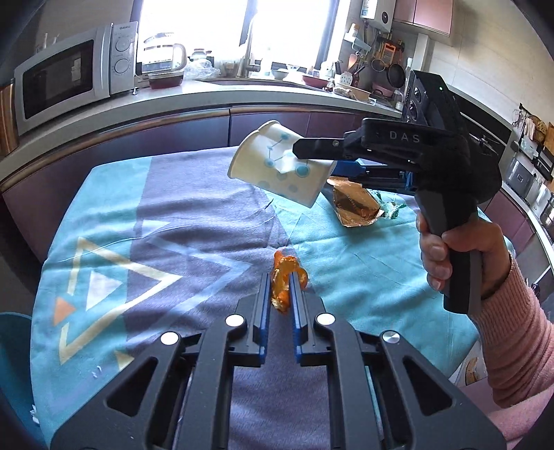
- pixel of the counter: (194, 100)
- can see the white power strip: No
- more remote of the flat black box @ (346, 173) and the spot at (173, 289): Flat black box not found
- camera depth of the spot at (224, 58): 76.9 cm
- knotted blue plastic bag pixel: Not found
